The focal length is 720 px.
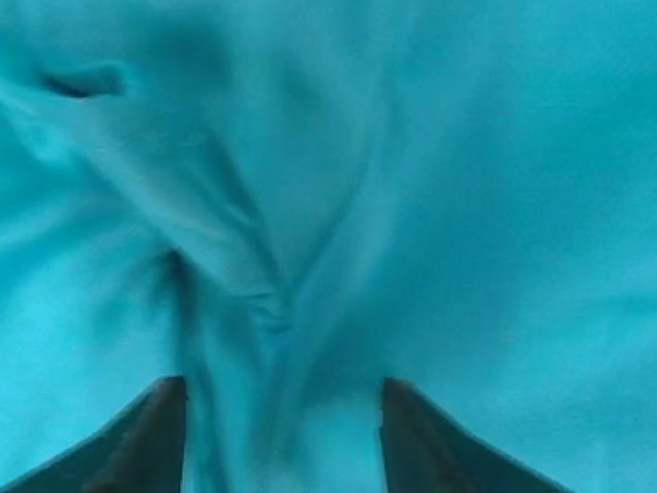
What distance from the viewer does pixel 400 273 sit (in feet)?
0.513

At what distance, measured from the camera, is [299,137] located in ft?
0.485

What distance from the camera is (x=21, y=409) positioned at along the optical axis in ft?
0.546

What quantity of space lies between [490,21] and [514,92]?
0.015 metres

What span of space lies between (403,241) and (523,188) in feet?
0.088

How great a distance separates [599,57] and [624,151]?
0.063 ft

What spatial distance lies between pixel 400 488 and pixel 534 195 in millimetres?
67

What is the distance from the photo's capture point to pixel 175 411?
13.1 centimetres

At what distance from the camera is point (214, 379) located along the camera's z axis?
0.529 feet

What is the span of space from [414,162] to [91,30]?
0.233 ft

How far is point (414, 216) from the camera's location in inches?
6.05

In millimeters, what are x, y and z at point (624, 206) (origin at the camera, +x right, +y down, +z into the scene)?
(60, -8, 151)

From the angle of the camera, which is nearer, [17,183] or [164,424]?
[164,424]

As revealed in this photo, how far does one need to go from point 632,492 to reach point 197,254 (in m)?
0.114

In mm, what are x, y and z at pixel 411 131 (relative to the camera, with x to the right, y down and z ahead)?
(17, -23, 150)

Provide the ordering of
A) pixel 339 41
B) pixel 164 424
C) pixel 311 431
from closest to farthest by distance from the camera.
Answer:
pixel 164 424, pixel 339 41, pixel 311 431

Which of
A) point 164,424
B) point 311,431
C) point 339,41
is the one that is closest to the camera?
point 164,424

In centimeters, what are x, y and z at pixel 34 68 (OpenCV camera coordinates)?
(-6.0, -3.6, 14.7)

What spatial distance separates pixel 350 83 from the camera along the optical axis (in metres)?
0.146

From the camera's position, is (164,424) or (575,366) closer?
(164,424)

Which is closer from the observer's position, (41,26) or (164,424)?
(164,424)

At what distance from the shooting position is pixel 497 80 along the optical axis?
0.149 meters

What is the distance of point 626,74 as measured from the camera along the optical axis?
0.148 meters
